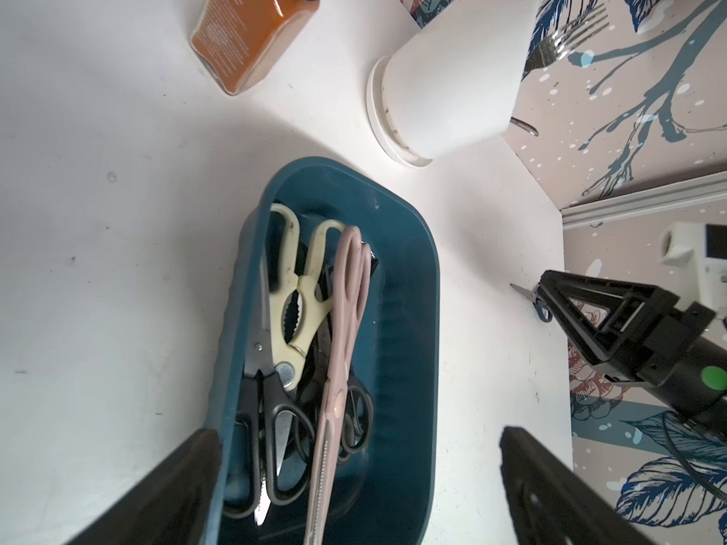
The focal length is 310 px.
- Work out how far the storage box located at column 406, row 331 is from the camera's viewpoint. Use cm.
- about 27.3 cm
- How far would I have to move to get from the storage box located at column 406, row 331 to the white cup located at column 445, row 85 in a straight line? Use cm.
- about 20.4 cm
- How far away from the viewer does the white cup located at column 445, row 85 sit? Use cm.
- about 26.2 cm
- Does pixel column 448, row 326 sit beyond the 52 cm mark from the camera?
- no
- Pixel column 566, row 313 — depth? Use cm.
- about 26.1 cm
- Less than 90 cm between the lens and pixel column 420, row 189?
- yes
